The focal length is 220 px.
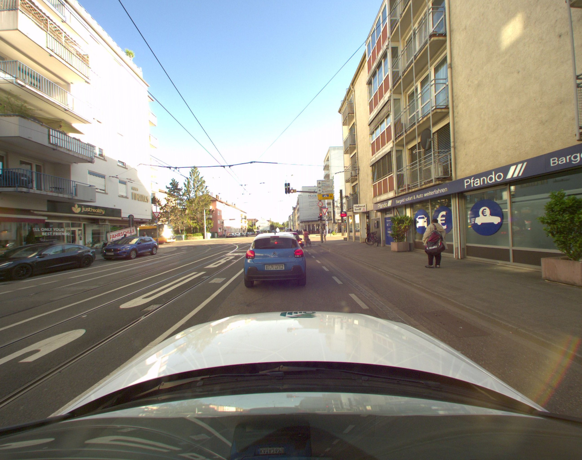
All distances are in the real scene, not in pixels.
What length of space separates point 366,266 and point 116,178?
2168 centimetres

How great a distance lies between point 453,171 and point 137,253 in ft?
64.1

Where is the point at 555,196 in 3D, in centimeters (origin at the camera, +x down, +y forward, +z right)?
(-69, 466, 557)

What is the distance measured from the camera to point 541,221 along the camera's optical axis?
469 cm

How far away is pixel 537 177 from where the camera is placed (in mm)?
6232

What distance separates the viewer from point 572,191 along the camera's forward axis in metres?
4.99

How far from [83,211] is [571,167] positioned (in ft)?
80.4

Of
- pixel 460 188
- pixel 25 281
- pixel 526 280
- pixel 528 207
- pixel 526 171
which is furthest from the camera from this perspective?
pixel 25 281

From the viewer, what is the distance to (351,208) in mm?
19255

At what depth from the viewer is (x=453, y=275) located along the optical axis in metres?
5.86

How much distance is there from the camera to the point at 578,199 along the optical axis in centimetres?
478

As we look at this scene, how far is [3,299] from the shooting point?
5714 mm

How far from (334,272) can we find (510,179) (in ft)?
18.3

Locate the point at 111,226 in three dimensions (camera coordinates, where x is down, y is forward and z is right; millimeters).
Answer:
(-245, 20776, -17541)

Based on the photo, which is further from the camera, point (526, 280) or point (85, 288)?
point (85, 288)

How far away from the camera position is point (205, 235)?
60.0 meters

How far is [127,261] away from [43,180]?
8.17 meters

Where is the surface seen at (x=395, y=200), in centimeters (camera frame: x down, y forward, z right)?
(-152, 1199, 552)

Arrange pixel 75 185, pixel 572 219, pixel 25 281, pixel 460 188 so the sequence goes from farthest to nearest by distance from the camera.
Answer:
pixel 75 185, pixel 25 281, pixel 460 188, pixel 572 219

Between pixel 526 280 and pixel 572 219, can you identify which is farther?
pixel 526 280

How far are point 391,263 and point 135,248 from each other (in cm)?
1665

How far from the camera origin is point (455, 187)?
7.75 meters
